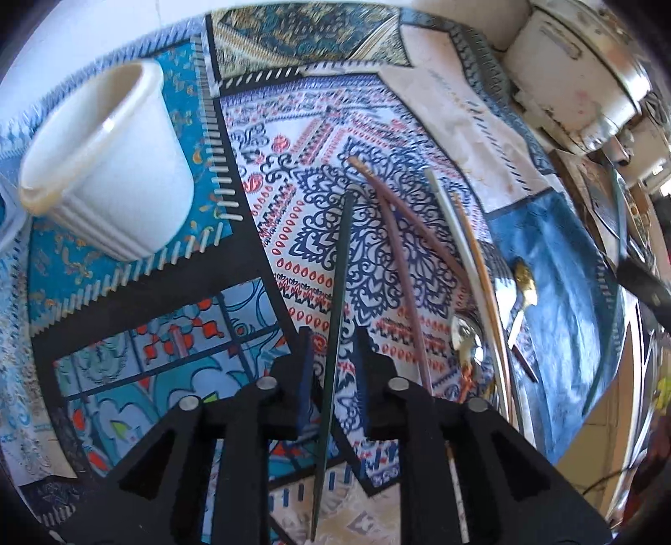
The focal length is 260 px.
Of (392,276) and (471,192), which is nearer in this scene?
(392,276)

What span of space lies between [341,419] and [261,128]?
0.674ft

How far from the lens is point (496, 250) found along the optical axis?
0.175 metres

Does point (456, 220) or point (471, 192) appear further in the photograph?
point (471, 192)

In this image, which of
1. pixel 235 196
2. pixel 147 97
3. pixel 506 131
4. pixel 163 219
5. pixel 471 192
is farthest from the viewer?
pixel 506 131

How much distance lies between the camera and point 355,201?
16.6cm

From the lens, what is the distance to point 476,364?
0.484ft

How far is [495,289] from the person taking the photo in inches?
5.88

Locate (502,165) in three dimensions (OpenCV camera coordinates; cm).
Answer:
(17.4, -11.0, 21.2)

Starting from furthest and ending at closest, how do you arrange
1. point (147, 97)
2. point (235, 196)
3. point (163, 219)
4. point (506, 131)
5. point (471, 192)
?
point (506, 131) > point (471, 192) > point (235, 196) > point (163, 219) > point (147, 97)

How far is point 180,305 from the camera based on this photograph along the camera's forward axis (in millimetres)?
127

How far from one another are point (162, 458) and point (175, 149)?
5.64 inches

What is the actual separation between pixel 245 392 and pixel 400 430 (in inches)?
1.95

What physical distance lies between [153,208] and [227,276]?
0.058 metres

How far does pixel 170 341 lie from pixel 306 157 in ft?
0.488

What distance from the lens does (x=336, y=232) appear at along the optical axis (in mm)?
157

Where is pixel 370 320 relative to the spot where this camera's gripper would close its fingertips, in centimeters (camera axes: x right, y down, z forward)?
(2.0, -0.6, 1.5)

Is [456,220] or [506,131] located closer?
[456,220]

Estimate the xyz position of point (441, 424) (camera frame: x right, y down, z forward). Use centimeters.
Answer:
(3.3, 4.7, 6.4)

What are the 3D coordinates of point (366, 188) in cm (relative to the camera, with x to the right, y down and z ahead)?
(2.1, -5.6, 17.1)

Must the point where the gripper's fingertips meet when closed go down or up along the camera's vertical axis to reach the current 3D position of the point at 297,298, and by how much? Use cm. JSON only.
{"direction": "up", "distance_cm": 1.9}

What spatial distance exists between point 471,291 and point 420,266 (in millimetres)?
42

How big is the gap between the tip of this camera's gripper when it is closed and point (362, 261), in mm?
49

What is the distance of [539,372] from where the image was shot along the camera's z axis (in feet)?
0.514

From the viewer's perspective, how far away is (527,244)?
18.8 cm

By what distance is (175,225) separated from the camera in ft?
0.436

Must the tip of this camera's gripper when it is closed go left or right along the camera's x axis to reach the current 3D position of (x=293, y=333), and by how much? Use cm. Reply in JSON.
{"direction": "left", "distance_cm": 2.3}
